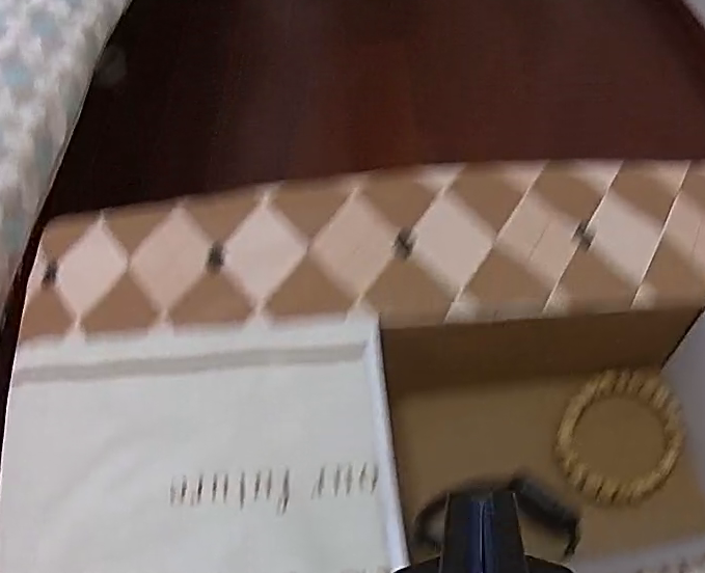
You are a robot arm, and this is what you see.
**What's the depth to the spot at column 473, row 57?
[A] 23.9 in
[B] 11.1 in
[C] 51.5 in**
[C]

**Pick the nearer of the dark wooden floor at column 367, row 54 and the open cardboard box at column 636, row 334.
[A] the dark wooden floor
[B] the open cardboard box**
[B]

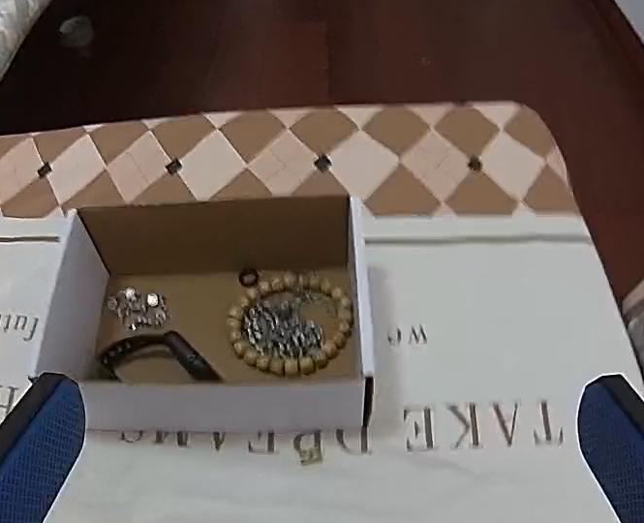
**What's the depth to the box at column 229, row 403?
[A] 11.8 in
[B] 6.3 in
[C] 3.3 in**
[A]

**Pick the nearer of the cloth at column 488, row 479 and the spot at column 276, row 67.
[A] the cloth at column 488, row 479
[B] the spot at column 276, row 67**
[A]

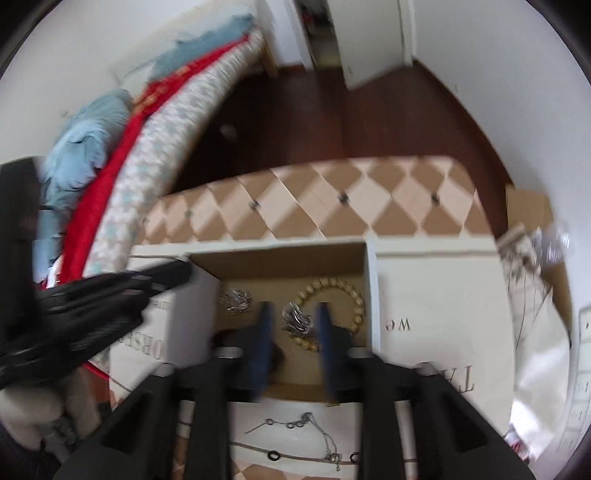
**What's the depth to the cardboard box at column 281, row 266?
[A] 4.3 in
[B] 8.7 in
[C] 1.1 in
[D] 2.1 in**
[B]

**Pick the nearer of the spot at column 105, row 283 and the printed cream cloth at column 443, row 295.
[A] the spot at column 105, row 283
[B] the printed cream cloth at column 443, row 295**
[A]

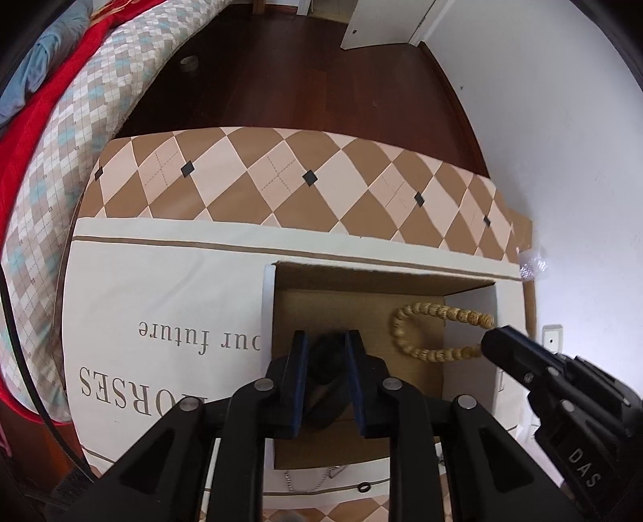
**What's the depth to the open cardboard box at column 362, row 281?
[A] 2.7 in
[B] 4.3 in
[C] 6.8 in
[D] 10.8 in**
[C]

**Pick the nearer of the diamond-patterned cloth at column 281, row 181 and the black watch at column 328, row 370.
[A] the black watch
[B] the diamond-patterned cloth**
[A]

